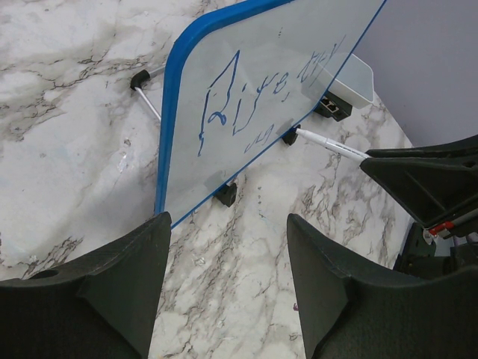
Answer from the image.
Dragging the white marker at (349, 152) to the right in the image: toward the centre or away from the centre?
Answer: away from the centre
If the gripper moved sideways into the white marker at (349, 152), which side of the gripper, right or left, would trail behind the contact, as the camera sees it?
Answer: left
